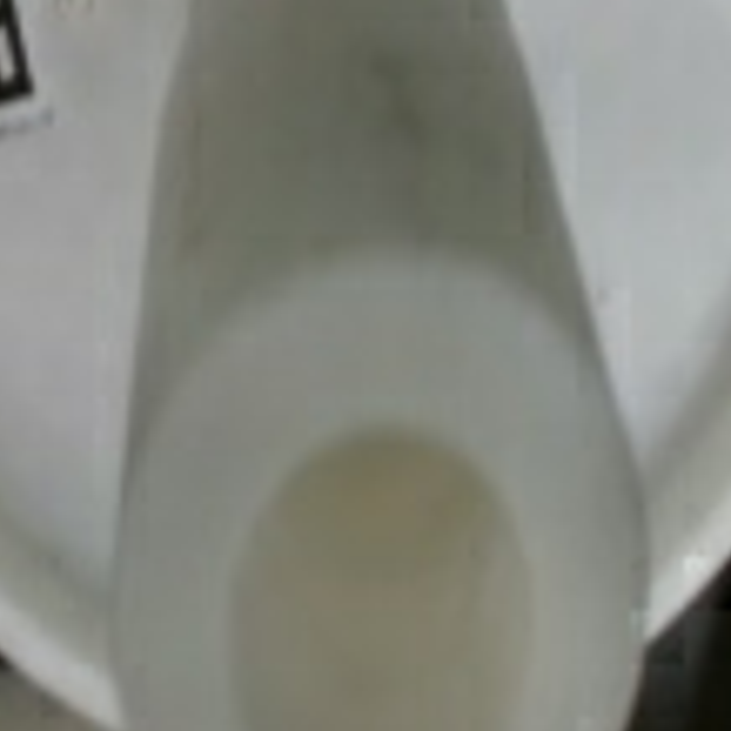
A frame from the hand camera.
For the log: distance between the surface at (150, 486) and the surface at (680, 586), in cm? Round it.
15 cm or so.
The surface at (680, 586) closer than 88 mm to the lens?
No.
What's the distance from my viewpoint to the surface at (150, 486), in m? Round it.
Somewhere near 0.08 m.
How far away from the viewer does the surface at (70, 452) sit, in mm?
Looks like 197 mm.
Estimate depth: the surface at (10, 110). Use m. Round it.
Somewhere near 0.18 m.
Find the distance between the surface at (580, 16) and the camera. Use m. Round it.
Approximately 0.18 m.
